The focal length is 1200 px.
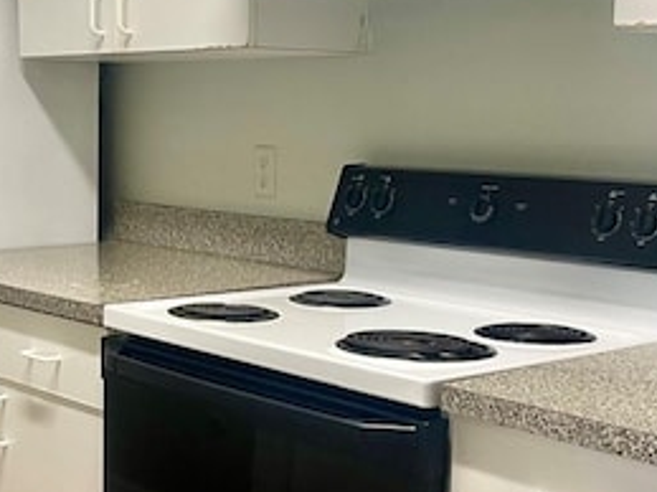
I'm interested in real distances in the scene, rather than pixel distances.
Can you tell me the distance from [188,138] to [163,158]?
0.38ft

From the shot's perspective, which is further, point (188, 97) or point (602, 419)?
point (188, 97)

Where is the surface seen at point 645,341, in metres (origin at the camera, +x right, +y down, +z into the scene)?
(0.48, 0.15, 1.87)

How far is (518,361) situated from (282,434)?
346 mm

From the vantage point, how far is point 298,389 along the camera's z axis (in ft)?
5.54

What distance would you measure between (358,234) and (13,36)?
41.6 inches

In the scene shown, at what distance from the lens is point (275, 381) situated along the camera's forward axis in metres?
1.72

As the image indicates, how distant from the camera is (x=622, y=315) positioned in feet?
6.45

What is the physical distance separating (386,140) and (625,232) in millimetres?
639

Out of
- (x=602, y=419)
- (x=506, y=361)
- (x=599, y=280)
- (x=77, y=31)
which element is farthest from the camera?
(x=77, y=31)

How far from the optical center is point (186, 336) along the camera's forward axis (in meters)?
1.85

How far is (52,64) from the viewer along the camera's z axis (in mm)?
2885

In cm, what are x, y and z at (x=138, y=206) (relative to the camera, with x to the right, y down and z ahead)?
(-48, -10, 302)

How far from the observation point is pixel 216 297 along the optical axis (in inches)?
86.2

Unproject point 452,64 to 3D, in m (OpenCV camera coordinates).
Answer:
(0.23, -0.34, 2.30)

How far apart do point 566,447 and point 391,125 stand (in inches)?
44.1

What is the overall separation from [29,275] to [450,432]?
3.87ft

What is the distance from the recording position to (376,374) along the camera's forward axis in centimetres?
157

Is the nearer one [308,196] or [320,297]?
[320,297]

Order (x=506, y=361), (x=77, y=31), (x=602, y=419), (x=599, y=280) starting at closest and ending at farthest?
(x=602, y=419), (x=506, y=361), (x=599, y=280), (x=77, y=31)

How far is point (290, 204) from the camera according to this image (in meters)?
2.65

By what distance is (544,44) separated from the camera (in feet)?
7.07

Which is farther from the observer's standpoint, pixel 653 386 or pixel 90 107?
pixel 90 107
